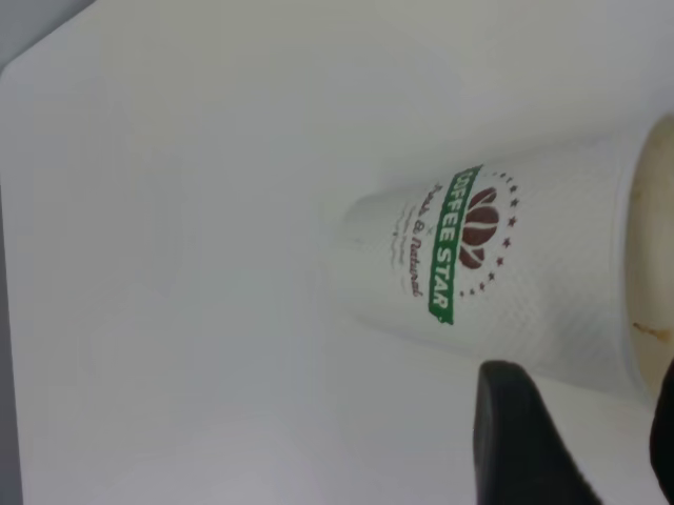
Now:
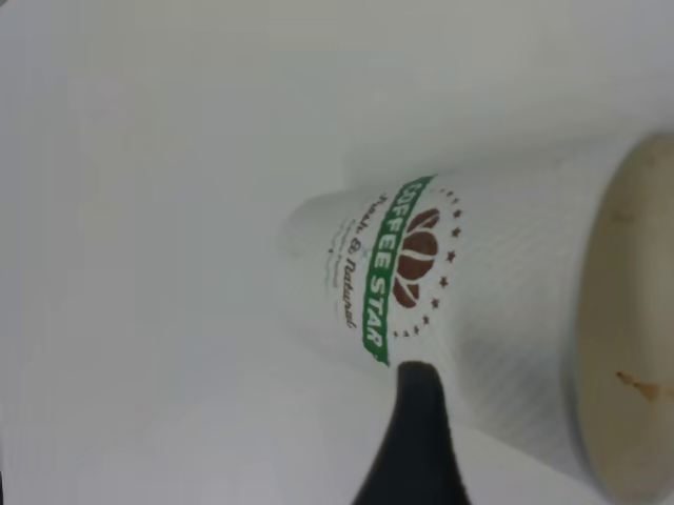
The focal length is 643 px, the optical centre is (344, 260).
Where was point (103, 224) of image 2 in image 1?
[134, 252]
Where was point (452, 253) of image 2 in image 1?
[512, 219]
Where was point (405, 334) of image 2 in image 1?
[471, 291]
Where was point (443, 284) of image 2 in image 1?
[507, 245]
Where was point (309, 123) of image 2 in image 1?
[339, 145]
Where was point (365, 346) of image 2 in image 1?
[430, 310]
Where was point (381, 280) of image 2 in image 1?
[447, 250]
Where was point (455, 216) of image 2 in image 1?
[511, 190]
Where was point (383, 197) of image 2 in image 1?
[438, 186]
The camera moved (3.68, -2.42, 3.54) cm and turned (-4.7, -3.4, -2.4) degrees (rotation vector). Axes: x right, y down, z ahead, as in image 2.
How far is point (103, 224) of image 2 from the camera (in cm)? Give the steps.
Same point in image 1: (134, 252)
Lens distortion: small
With the camera's turn undone = (134, 252) rotated by (4.7, 3.4, 2.4) degrees = (176, 192)
Disparity in x = 176 - 103 = 73 px
Pixels from centre = 176 - 344 = -168 px
Depth = (focal length * move right - pixels from centre * move ahead) / disparity = (643 * 3.68 - (-168) * 3.54) / 73 = (2366.24 - (-594.72)) / 73 = 2960.96 / 73 = 40.6 cm
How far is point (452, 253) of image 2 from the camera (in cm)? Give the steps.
Same point in image 1: (512, 219)
Lens distortion: small
With the camera's turn undone = (512, 219) rotated by (4.7, 3.4, 2.4) degrees = (558, 173)
Disparity in x = 558 - 452 = 106 px
Pixels from centre = 558 - 344 = 214 px
Depth = (focal length * move right - pixels from centre * move ahead) / disparity = (643 * 3.68 - 214 * 3.54) / 106 = (2366.24 - 757.56) / 106 = 1608.68 / 106 = 15.2 cm
